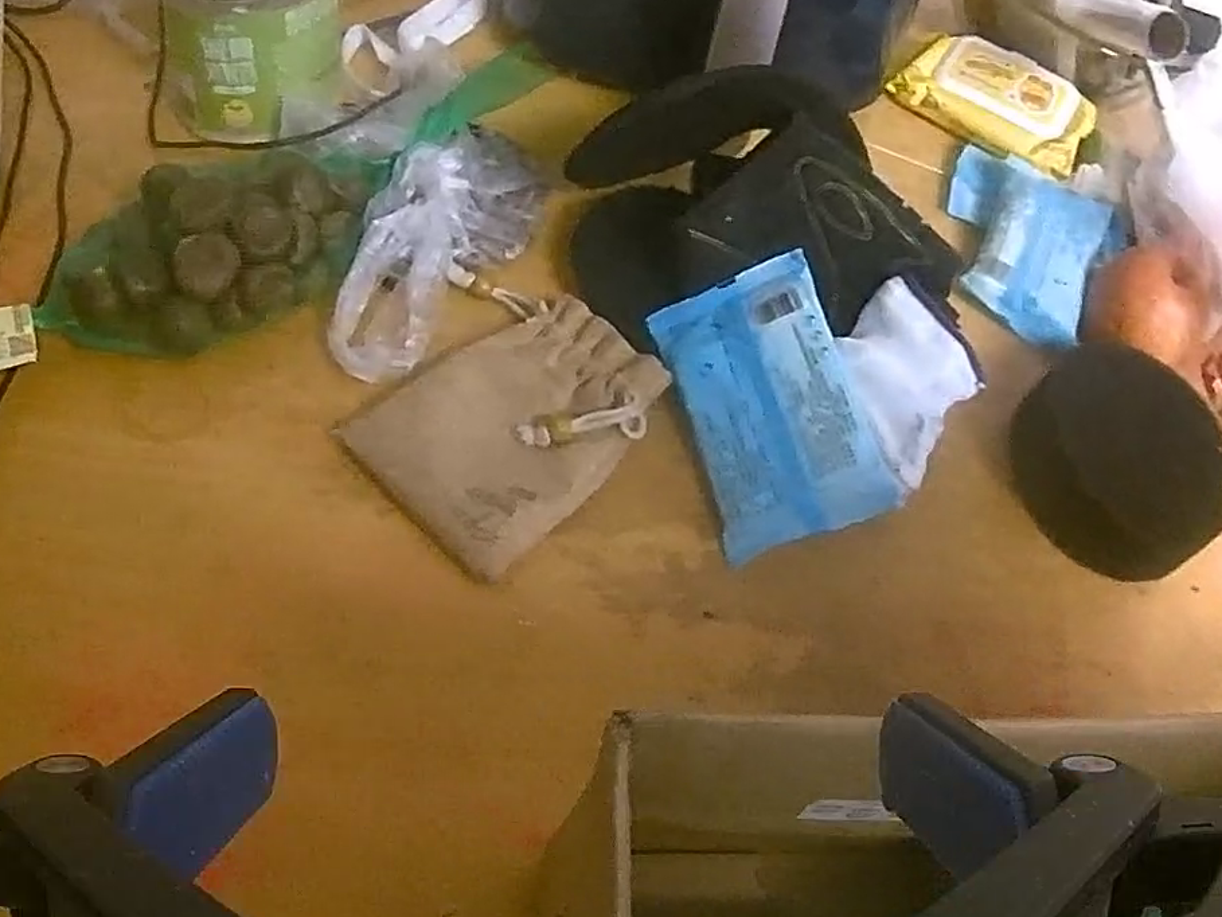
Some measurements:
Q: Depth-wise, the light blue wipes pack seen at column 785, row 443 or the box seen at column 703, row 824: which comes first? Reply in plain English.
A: That's the box.
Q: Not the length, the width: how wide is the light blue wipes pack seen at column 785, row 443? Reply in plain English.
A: I'd put it at 75 mm.
